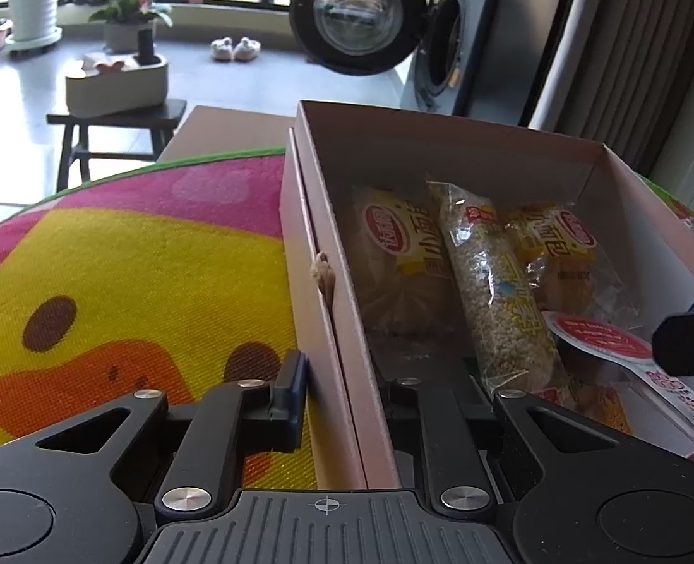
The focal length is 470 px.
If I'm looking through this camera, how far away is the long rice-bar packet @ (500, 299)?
about 16.9cm

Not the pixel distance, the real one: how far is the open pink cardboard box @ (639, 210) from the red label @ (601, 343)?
about 11.3cm

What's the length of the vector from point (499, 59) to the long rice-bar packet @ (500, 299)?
about 105.0cm

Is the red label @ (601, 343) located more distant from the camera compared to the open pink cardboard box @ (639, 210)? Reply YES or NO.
NO

